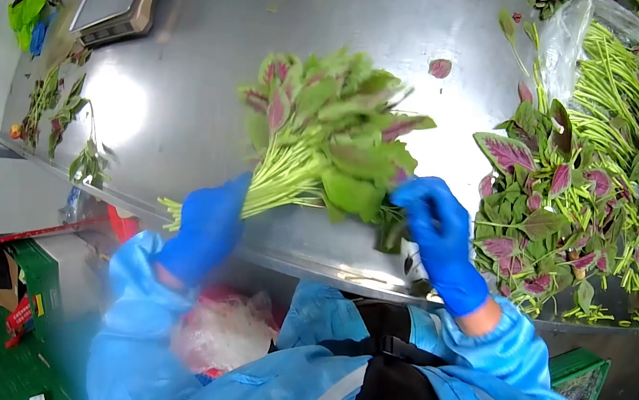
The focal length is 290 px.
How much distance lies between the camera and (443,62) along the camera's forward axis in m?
0.492

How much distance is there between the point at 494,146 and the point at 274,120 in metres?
0.393

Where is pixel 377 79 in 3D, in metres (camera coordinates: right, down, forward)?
(0.085, -0.179, 0.403)

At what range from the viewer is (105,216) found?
1.235 metres

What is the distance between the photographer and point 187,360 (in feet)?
3.307

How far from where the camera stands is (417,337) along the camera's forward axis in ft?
1.212

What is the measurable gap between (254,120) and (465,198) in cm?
41.9

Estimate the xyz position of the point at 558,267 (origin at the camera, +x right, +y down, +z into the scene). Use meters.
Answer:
(0.495, 0.143, 0.443)

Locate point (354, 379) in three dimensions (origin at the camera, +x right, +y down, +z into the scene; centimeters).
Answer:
(3.2, 16.9, 23.6)

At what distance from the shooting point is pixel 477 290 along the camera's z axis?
28.8 centimetres

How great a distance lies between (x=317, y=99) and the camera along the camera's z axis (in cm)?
38.7

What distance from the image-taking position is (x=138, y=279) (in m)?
0.274

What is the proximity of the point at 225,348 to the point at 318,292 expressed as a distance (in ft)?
2.267

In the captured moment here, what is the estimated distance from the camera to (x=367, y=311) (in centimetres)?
42.7

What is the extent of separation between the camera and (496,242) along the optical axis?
453mm
